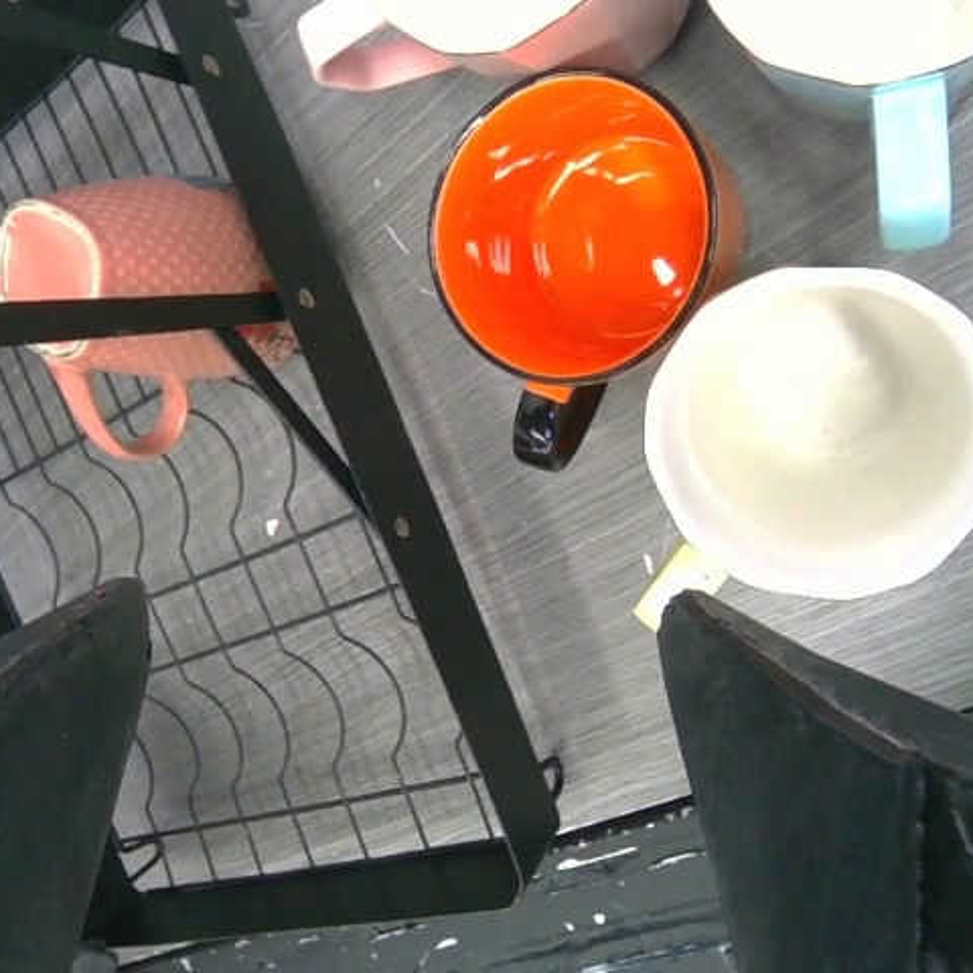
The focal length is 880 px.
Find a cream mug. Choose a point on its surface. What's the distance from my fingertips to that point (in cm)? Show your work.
Where the fingertips would meet: pixel (401, 603), depth ≈ 14.9 cm
Cream mug: pixel (826, 406), depth ≈ 30.3 cm
Ahead = object depth - fingertip depth = 30.3 - 14.9 = 15.4 cm
Right of the fingertips ≈ 14.4 cm
Down from the fingertips ≈ -4.9 cm
Distance = √(ahead² + right² + down²) = √(15.4² + 14.4² + (-4.9)²) = 21.6 cm
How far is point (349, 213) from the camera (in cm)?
37.6
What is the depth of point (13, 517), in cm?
48.5
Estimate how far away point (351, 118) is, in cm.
36.5
